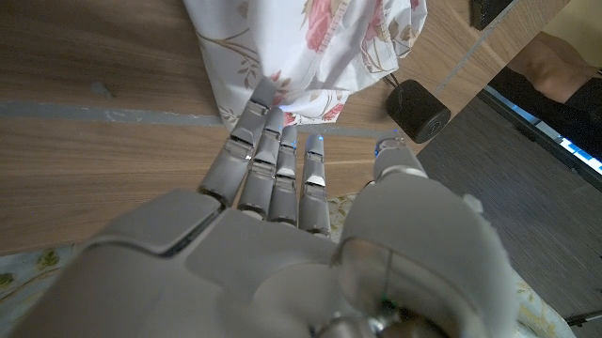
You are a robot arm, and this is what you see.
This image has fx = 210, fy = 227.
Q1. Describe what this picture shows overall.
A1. A grey robotic hand with its fingers extended reaches over a wood-grain surface toward white cloth with a pink floral print. A small dark rounded object sits beside the cloth. Part of a person's arm and a bright screen can be seen at the right edge.

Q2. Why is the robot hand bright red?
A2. The robot hand isn't red; it is grey.

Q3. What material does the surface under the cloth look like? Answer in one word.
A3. Wood

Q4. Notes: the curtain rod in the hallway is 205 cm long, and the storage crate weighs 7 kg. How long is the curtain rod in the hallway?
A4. The curtain rod in the hallway is 205 cm long.

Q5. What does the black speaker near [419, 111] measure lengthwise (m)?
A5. 0.120 m, roughly.

